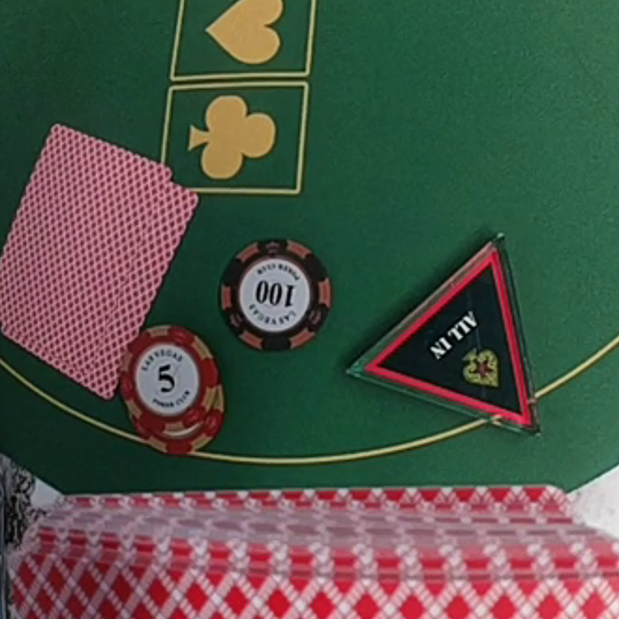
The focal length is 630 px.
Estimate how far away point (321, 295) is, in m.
0.219
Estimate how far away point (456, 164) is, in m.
0.207
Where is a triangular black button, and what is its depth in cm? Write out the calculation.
Location: (454, 353)
Edge pixels: (354, 364), (520, 334)
Span in the image = sqrt((520 - 354)^2 + (364 - 334)^2) = 169 px
Actual span: about 5.8 cm
Depth = focal length * actual span / span in the image = 630 * 5.8 / 169 = 21.6 cm
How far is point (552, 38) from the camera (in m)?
0.194
